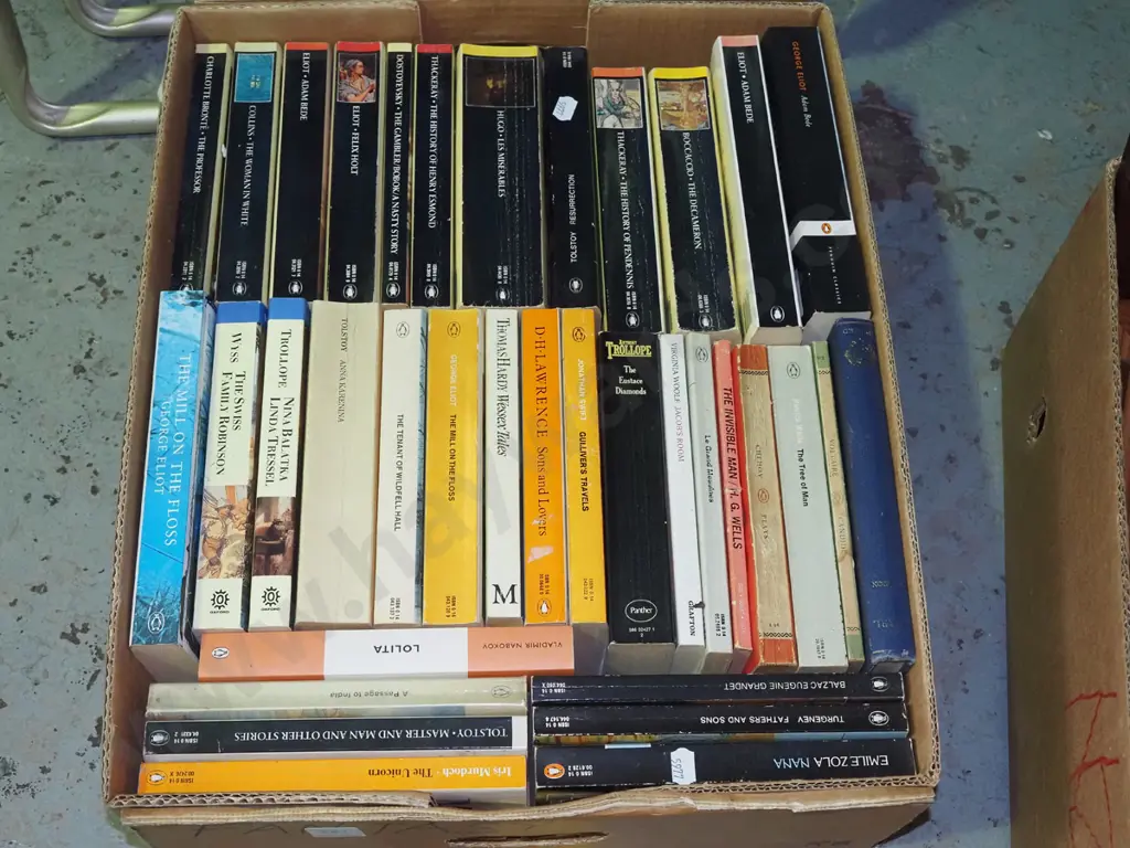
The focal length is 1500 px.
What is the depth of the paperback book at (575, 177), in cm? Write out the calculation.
Opposite edges: (568, 46), (575, 307)
Real size ≈ 15.9 cm
Size in pixels = √((575 − 568)² + (307 − 46)²) = 261 px
Depth = focal length × real size ÷ size in pixels = 1500 × 15.9 ÷ 261 = 91.4 cm
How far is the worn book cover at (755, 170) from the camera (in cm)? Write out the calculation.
Opposite edges: (729, 37), (775, 343)
Real size ≈ 18.6 cm
Size in pixels = √((775 − 729)² + (343 − 37)²) = 309 px
Depth = focal length × real size ÷ size in pixels = 1500 × 18.6 ÷ 309 = 90.3 cm
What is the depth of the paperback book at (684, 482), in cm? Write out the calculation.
Opposite edges: (676, 335), (689, 673)
Real size ≈ 18.8 cm
Size in pixels = √((689 − 676)² + (673 − 335)²) = 338 px
Depth = focal length × real size ÷ size in pixels = 1500 × 18.8 ÷ 338 = 83.4 cm
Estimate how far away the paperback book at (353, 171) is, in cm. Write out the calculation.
Opposite edges: (360, 43), (350, 302)
Real size ≈ 15.8 cm
Size in pixels = √((360 − 350)² + (302 − 43)²) = 259 px
Depth = focal length × real size ÷ size in pixels = 1500 × 15.8 ÷ 259 = 91.5 cm
